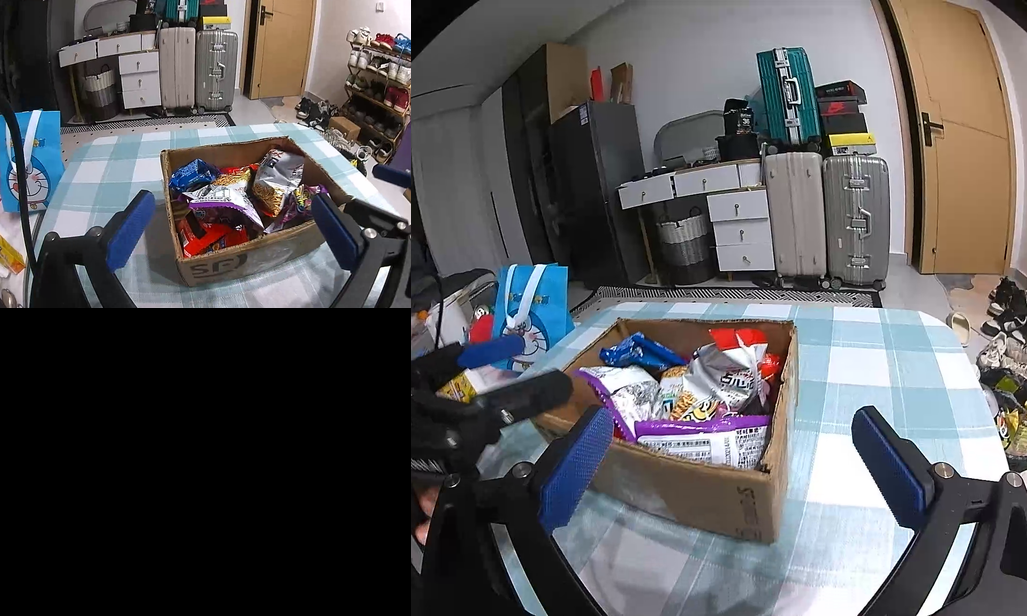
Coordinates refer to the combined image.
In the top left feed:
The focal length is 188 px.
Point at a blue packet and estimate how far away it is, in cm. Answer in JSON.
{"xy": [192, 175], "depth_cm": 28.2}
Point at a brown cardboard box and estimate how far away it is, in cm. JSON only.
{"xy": [239, 261], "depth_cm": 17.8}
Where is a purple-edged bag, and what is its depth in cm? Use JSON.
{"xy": [223, 203], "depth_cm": 21.2}
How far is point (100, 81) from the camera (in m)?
1.646
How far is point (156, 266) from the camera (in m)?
0.238
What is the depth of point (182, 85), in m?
1.939
